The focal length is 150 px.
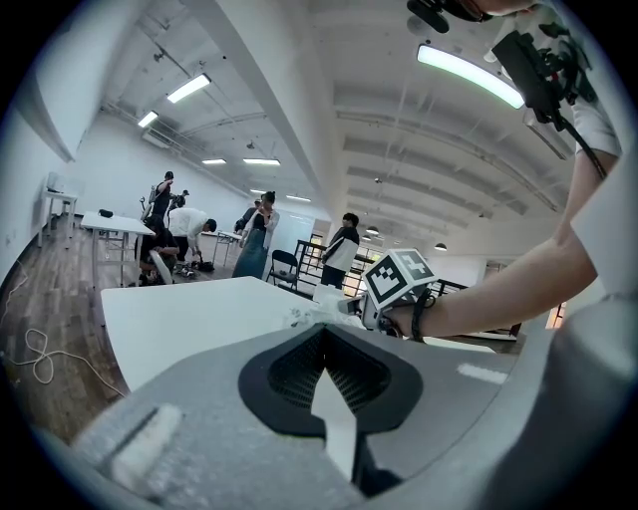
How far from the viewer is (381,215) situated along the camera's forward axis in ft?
18.43

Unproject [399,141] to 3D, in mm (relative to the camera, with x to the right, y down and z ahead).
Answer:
(1628, -2300, 2498)

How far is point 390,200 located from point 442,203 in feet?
5.95

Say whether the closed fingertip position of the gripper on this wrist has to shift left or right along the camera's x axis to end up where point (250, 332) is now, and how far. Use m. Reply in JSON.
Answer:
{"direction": "left", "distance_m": 0.166}

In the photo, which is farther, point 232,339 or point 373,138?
point 373,138

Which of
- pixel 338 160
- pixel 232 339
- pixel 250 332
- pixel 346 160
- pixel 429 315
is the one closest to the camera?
pixel 429 315

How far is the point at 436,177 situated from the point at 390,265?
4685 millimetres

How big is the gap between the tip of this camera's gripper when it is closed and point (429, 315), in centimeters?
16.1

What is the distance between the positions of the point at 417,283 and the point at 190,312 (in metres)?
0.45

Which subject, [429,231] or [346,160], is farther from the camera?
[429,231]

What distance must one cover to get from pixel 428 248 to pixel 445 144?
4485 millimetres

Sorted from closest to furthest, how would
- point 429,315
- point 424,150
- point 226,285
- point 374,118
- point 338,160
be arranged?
1. point 429,315
2. point 226,285
3. point 374,118
4. point 424,150
5. point 338,160

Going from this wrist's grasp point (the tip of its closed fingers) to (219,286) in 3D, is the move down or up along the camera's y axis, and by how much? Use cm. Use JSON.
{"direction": "down", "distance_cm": 6.7}

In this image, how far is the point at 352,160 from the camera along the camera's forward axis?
12.876 ft

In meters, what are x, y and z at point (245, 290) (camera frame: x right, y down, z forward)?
(-0.279, 0.142, 0.517)

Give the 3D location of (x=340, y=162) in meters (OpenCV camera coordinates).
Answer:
(0.506, -2.307, 3.513)

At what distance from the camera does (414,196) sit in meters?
4.47

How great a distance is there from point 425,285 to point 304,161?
227.1cm

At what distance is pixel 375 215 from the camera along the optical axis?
5714 millimetres

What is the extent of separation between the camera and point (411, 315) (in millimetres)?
190

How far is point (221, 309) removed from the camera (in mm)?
342

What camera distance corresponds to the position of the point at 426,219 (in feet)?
16.71

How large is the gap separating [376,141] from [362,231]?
3704 mm

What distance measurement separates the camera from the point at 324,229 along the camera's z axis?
572.9 cm

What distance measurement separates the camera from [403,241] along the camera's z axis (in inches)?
223.22

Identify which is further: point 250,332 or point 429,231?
point 429,231

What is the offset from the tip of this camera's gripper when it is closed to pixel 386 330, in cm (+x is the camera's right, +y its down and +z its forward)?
(9.2, 6.6, 9.4)
